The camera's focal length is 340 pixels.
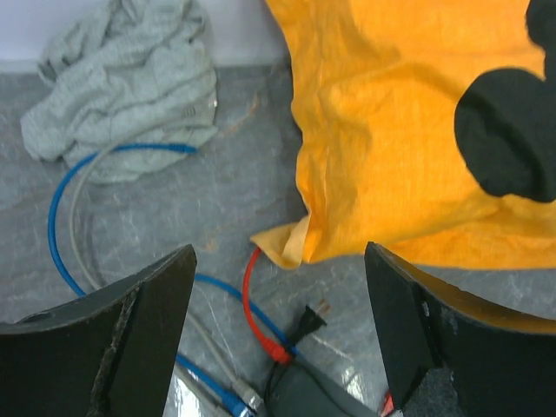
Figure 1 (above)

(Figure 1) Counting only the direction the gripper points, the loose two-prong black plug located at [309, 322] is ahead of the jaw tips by 5.6 cm.
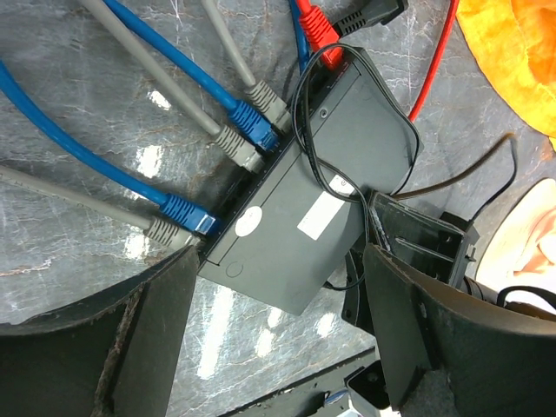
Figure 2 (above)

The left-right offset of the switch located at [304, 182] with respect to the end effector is 1.5 cm right.
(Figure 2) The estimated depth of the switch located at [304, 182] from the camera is 20.5 cm.
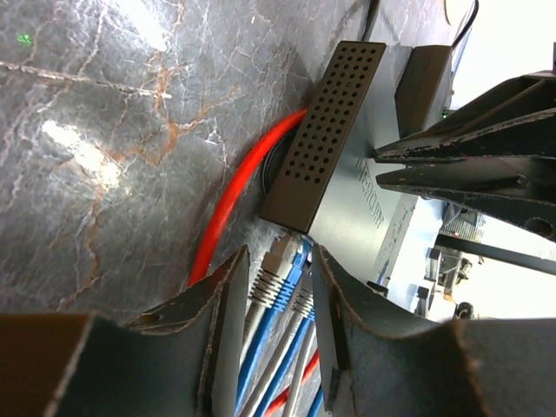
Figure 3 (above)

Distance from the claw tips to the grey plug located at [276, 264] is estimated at 0.9 cm.
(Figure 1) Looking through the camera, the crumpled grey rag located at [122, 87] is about 38.1 cm away.
